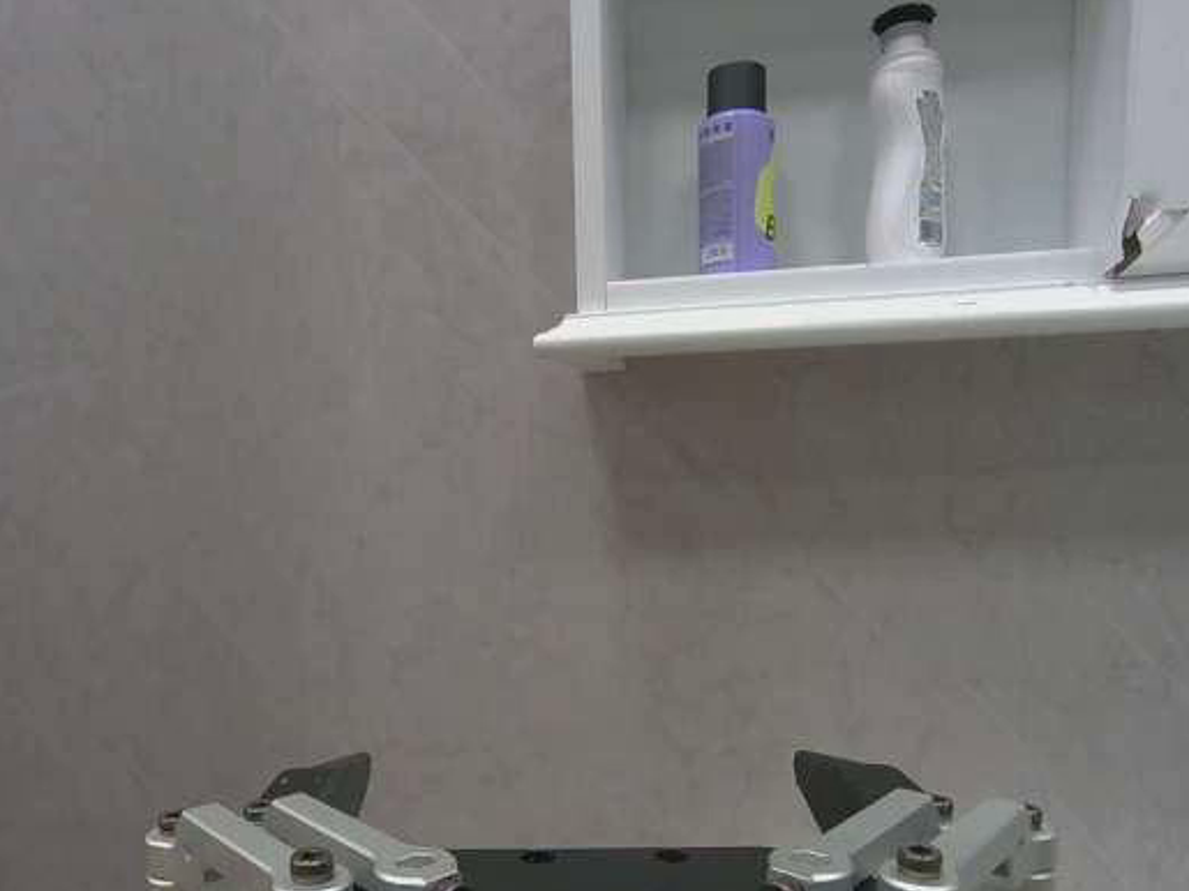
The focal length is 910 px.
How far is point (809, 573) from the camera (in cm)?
60.3
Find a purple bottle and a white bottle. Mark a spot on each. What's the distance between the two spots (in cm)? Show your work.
Purple bottle: at (739, 167), depth ≈ 44.6 cm
White bottle: at (906, 137), depth ≈ 43.2 cm
Offset across the image ≈ 7.7 cm
Depth offset = 44.6 - 43.2 = 1.4 cm
Distance = sqrt(offset across the image^2 + depth offset^2) = sqrt(7.7^2 + 1.4^2) = 7.8 cm
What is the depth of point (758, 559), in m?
0.610
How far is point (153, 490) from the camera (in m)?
0.629
